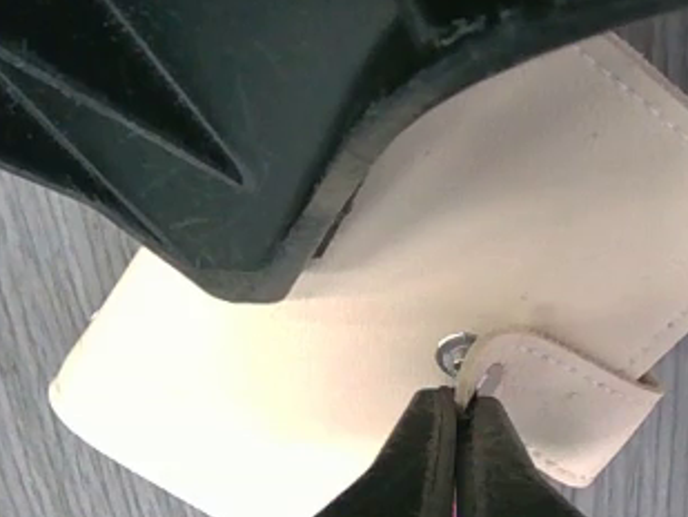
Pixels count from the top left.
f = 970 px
what is distance between the spot at pixel (479, 125) and the spot at pixel (448, 47)
[meters]
about 0.071 metres
what is distance between the spot at pixel (624, 272) and the spot at pixel (522, 255)
[meters]
about 0.016 metres
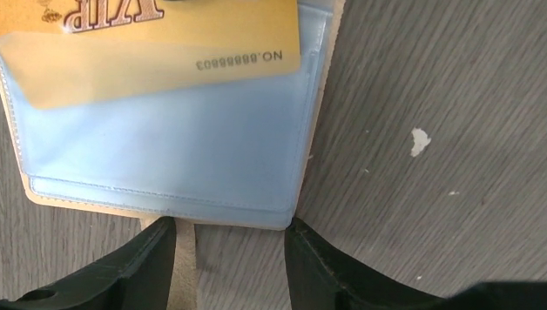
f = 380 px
what is distance between the spot at pixel (235, 162) and the spot at pixel (84, 258)
[meters]
about 0.089 metres
what is distance between the spot at pixel (378, 35) and the spot at pixel (183, 220)
[meters]
about 0.091 metres
